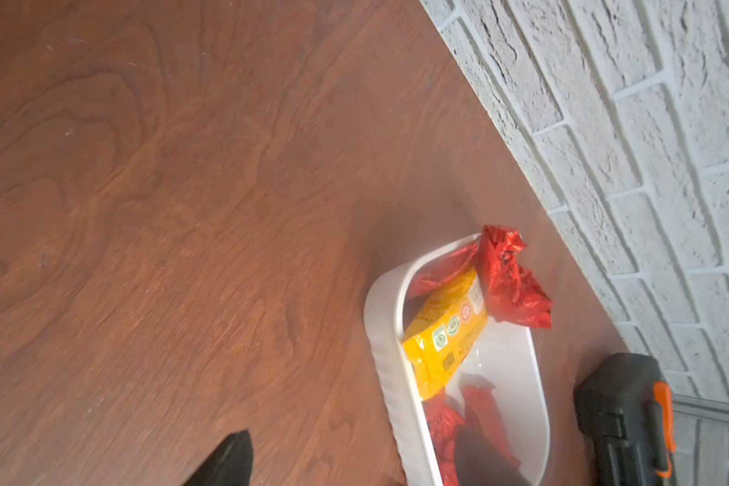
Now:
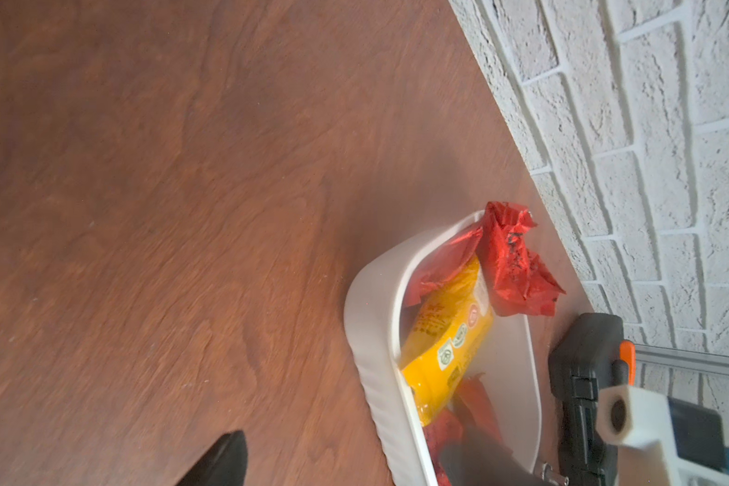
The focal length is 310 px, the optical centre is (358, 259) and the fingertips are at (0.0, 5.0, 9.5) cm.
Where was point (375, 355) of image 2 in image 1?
[385, 340]
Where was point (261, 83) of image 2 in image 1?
[311, 137]
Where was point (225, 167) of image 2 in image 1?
[283, 192]
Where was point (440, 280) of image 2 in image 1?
[438, 281]
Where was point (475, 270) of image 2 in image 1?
[470, 277]
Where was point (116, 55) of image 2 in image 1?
[223, 121]
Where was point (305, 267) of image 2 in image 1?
[335, 270]
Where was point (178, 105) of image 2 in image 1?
[256, 151]
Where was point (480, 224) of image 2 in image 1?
[476, 241]
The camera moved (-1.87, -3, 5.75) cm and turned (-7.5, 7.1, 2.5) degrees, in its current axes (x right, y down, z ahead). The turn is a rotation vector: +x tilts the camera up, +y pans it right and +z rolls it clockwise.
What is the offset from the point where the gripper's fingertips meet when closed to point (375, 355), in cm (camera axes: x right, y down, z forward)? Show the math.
Match in image 1: (385, 340)
Lens distortion: small
Corrected for the turn = (385, 340) rotated by (7.5, -7.1, -2.5) degrees = (349, 297)
Disparity in y = 297 − 355 = -58 px
Pixels from centre = 297 − 259 = 38 px
Depth = (focal length × move down − pixels from centre × move ahead) / disparity = (310 × (-3) − 38 × 5.75) / (-58) = (-930 − 218.5) / (-58) = -1148.5 / (-58) = 19.8 cm
Right of the camera ≈ 1.1 cm
Down from the camera ≈ 5.7 cm
Offset = (right, down, depth) − fingertips = (1.1, 5.7, 19.8) − (0.0, 5.0, 9.5) = (1.1, 0.7, 10.3) cm
Between the fingers? no
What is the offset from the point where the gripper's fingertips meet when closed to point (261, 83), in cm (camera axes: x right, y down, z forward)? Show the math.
Match in image 1: (311, 137)
Lens distortion: small
Corrected for the turn = (311, 137) rotated by (7.5, -7.1, -2.5) degrees = (259, 86)
Disparity in y = 86 − 83 = 3 px, too small to triangulate
Estimated depth ≈ 19.4 cm
Right of the camera ≈ -6.0 cm
Down from the camera ≈ -10.3 cm
Offset = (right, down, depth) − fingertips = (-6.0, -10.3, 19.4) − (0.0, 5.0, 9.5) = (-6.0, -15.3, 9.9) cm
Between the fingers? no
